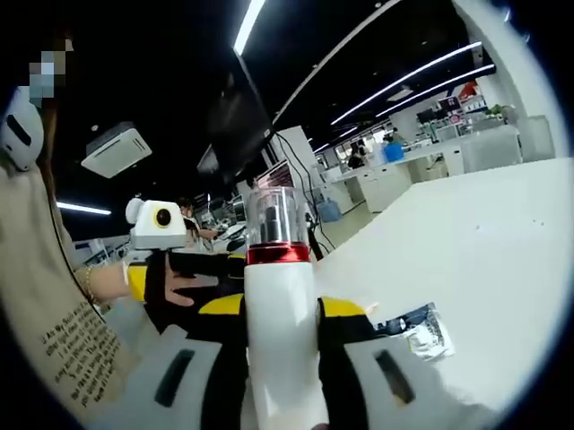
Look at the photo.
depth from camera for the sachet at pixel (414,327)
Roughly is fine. 20 centimeters from the camera.
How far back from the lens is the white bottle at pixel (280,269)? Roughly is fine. About 9 centimeters.
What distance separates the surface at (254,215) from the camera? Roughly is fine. I'd say 11 centimeters.
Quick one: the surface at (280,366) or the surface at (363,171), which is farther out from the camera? Looks like the surface at (363,171).
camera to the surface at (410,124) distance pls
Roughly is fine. It's 439 centimeters away.
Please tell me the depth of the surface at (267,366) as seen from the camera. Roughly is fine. Maybe 7 centimeters.
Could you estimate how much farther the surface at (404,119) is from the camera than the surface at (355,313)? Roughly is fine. By about 443 centimeters.
